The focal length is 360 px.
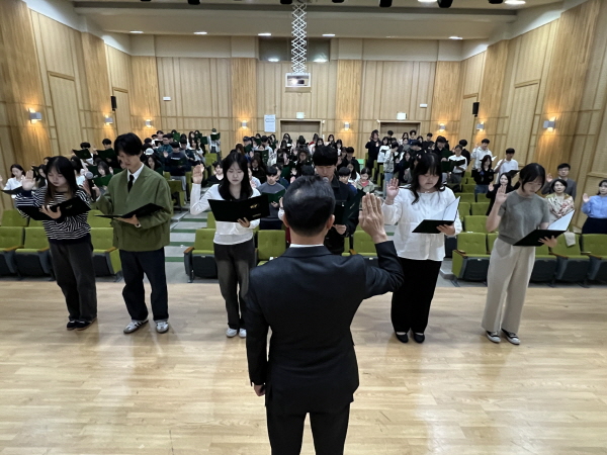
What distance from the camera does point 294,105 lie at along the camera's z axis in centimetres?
1616

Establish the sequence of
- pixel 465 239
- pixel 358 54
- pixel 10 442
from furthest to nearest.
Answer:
pixel 358 54 → pixel 465 239 → pixel 10 442

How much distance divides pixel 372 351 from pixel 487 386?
90 cm

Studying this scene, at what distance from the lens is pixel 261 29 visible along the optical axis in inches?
512

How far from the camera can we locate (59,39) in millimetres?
10359

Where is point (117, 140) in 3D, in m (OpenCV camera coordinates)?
(-1.48, -0.70, 2.83)

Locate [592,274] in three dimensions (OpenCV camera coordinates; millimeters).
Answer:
(3851, 627, 4734)

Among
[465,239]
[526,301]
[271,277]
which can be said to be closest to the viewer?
[271,277]

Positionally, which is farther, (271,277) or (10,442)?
(10,442)

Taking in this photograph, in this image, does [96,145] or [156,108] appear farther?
[156,108]

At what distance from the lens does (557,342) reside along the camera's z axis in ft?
10.9

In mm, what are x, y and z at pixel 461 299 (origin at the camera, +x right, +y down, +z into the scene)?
(1850, 845, 4148)

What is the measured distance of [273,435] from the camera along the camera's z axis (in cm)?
142

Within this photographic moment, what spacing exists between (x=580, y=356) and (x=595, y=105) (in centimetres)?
715

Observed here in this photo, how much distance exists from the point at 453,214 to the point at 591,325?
2294 millimetres

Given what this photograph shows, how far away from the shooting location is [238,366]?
9.50 feet

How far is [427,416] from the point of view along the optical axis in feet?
7.93

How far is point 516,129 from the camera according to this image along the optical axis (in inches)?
434

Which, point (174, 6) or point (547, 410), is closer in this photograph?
point (547, 410)

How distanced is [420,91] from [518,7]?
554 centimetres

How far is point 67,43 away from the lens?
35.4 feet

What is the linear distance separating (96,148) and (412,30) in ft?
38.8

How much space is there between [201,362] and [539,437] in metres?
2.45
